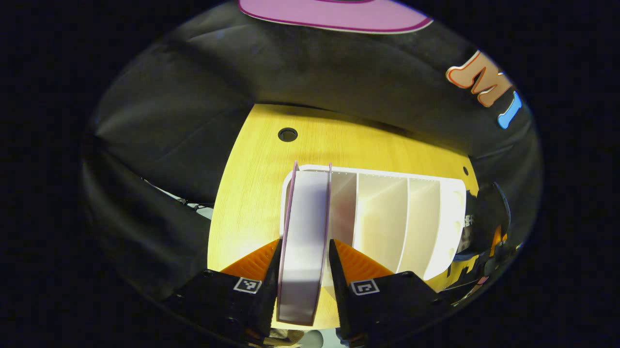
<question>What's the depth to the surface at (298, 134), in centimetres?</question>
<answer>Around 40 centimetres.</answer>
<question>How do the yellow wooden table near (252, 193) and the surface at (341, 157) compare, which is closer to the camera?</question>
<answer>The yellow wooden table near (252, 193).</answer>
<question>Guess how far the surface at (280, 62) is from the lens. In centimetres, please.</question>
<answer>Around 19 centimetres.</answer>
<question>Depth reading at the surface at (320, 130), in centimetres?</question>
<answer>Around 42 centimetres.</answer>
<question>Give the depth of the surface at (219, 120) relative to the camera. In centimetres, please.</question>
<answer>Around 33 centimetres.</answer>
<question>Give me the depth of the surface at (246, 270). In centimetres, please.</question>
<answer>Around 8 centimetres.</answer>
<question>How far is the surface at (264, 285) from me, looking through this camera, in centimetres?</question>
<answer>Around 6 centimetres.</answer>
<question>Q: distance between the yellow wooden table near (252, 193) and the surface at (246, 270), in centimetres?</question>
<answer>Around 27 centimetres.</answer>
